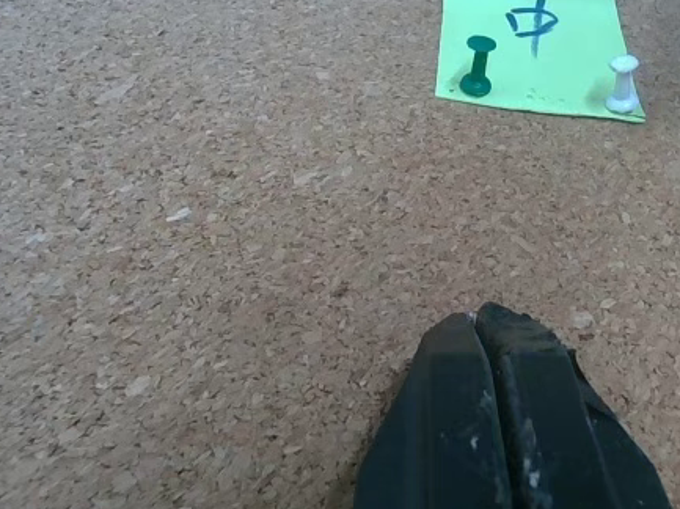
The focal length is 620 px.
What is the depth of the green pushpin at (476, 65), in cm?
14.7
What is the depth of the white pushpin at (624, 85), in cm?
15.0
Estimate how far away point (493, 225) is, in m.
0.123
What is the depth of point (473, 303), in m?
0.111
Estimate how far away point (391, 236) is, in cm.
11.8
